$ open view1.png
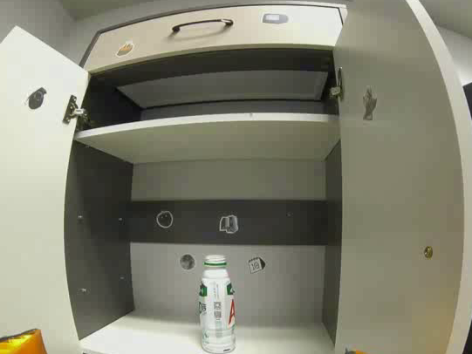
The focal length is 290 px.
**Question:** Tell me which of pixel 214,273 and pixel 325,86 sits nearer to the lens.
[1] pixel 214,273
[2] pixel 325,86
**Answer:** 1

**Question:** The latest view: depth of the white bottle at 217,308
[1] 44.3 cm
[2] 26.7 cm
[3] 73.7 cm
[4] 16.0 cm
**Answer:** 1

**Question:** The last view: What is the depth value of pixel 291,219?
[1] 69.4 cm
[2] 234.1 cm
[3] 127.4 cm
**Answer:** 1

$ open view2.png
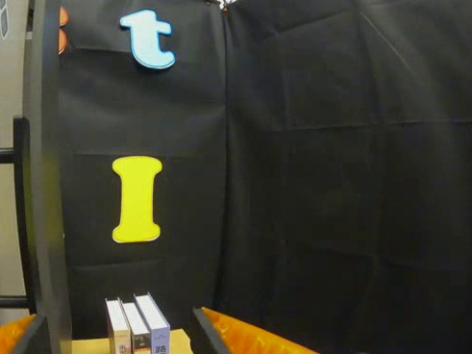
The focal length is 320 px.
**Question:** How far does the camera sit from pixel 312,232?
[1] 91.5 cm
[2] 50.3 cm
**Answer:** 1

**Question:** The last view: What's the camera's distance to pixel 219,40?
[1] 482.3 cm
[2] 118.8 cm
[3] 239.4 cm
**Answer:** 2

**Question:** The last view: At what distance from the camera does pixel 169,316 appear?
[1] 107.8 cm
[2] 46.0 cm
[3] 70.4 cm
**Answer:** 1

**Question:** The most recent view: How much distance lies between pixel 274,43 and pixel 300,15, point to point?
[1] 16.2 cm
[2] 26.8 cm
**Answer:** 1

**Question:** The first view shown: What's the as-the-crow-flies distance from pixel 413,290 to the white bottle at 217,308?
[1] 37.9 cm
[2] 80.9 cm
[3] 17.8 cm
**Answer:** 1

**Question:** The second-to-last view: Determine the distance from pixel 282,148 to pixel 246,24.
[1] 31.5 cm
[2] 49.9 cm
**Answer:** 1

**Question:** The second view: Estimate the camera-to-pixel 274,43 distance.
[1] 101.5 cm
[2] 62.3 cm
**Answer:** 1

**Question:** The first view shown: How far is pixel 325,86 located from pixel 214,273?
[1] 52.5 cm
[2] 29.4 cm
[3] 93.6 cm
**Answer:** 1

